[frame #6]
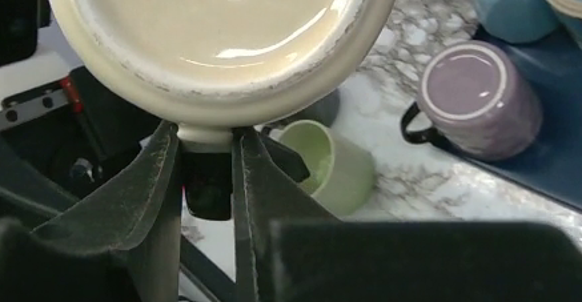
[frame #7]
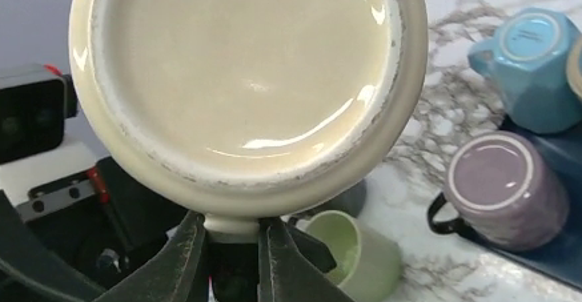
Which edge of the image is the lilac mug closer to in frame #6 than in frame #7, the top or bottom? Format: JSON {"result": "top"}
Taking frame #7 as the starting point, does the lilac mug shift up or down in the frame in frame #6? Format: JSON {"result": "up"}
